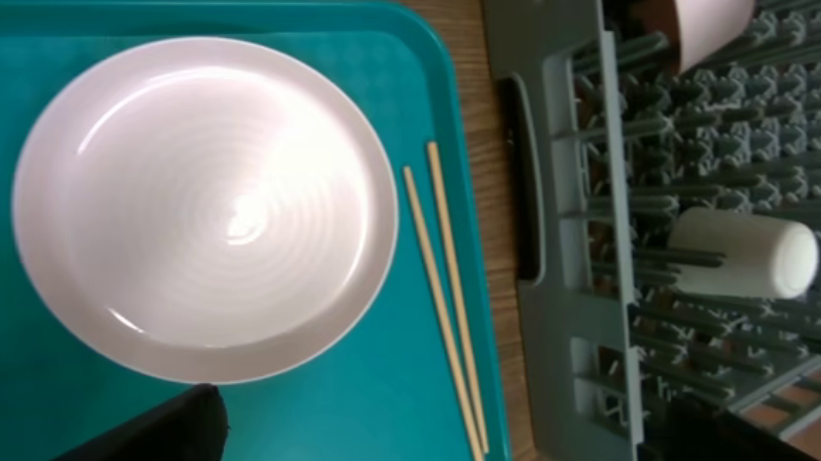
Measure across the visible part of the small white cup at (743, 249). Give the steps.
Physical size ≈ 6.5 cm
Opposite edges: (740, 296), (746, 213)
Size in pixels = √((746 − 740)² + (296 − 213)²) = 83 px
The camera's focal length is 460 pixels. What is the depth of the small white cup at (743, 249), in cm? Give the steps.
Depth = focal length × physical size / size in pixels = 460 × 6.5 / 83 = 36.0 cm
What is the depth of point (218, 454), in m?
0.095
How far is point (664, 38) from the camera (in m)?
0.282
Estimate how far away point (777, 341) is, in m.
0.420
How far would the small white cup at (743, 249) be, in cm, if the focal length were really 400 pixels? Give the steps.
Depth = focal length × physical size / size in pixels = 400 × 6.5 / 83 = 31.3 cm
